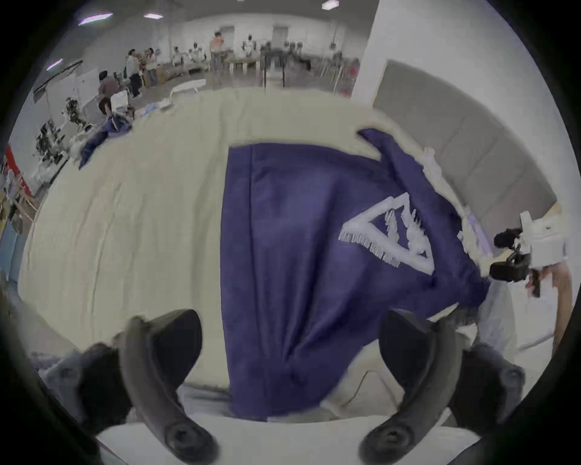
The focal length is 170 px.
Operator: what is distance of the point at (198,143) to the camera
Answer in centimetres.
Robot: It's roughly 35.6 cm from the lens.
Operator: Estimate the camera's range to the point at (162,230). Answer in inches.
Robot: 9.1 in or so.
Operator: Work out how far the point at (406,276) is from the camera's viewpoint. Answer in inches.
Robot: Approximately 10.2 in.
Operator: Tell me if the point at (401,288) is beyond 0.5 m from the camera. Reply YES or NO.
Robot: NO
